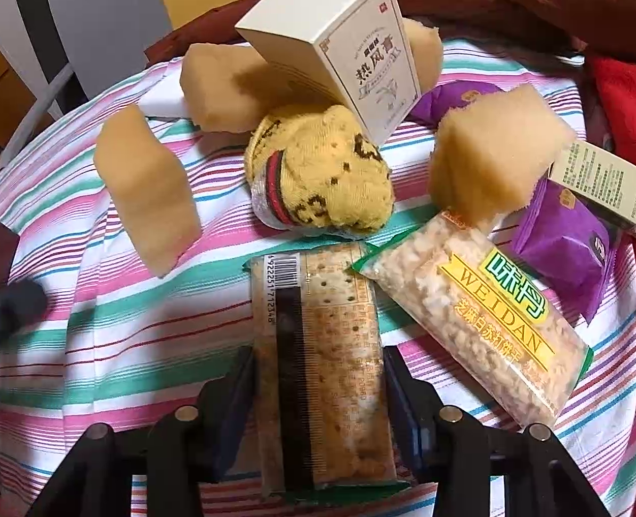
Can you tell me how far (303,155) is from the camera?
11.7 centimetres

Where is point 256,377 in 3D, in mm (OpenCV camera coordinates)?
(-22, 43, 106)

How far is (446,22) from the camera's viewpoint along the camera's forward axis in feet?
0.760

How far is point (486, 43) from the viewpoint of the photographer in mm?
226

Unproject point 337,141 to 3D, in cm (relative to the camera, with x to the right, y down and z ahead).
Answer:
(0.7, -4.5, 11.3)

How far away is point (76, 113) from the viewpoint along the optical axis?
300mm

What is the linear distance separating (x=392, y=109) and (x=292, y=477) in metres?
0.180

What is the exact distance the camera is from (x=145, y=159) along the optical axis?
11.2 cm

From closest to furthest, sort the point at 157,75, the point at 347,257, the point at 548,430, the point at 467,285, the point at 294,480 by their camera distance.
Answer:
the point at 548,430 → the point at 294,480 → the point at 467,285 → the point at 347,257 → the point at 157,75

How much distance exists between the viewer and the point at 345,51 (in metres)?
0.104

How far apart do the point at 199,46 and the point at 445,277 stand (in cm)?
18.5

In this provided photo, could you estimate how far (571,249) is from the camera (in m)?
0.103

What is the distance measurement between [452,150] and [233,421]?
4.77 inches

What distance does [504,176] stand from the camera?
0.093 metres

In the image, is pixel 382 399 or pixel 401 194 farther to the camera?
pixel 401 194

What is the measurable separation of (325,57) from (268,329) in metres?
0.106

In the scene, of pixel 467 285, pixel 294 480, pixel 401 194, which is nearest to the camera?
pixel 294 480

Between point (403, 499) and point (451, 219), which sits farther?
point (451, 219)

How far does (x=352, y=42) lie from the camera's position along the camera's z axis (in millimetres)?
103

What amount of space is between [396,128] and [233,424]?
0.601ft

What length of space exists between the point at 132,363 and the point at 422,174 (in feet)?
0.607

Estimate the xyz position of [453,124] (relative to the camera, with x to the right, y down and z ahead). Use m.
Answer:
(0.051, -0.051, 0.103)

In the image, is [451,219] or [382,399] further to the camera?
[451,219]
